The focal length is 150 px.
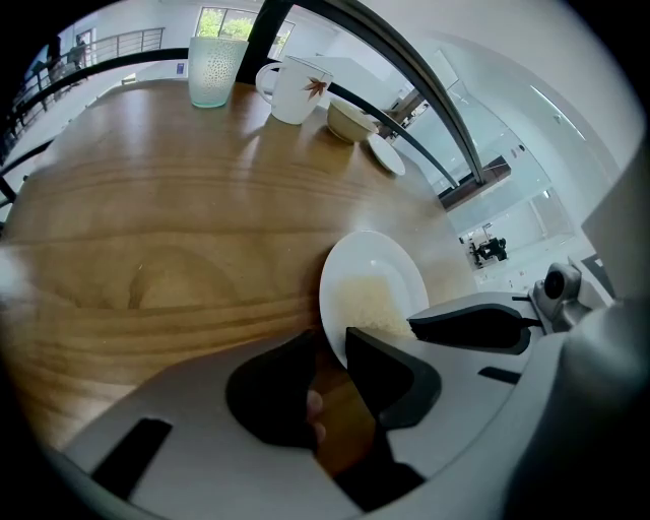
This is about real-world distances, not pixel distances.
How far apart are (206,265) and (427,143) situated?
4.090 meters

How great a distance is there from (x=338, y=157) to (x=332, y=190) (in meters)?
0.087

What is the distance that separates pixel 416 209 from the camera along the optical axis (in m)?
0.303

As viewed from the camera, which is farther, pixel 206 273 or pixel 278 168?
pixel 278 168

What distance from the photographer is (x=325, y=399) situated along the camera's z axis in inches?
3.53

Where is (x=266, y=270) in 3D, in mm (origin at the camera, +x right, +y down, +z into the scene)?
(-44, 9, 106)

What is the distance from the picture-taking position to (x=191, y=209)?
0.298 ft

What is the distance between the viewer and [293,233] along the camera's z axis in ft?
0.423

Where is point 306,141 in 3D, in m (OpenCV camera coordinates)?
(-0.031, -0.171, 0.193)

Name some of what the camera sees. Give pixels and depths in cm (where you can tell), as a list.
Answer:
- worktop (151, 234)
- plate (376, 269): 15.9 cm

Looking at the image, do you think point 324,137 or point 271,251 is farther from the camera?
point 324,137

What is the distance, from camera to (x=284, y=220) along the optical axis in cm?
12.9

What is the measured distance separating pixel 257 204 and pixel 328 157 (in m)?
0.145

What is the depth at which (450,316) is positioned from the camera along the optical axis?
97mm

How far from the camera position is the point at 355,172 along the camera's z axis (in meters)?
0.224

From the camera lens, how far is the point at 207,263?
87mm

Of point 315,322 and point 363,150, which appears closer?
point 315,322

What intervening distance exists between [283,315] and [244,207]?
9.1cm
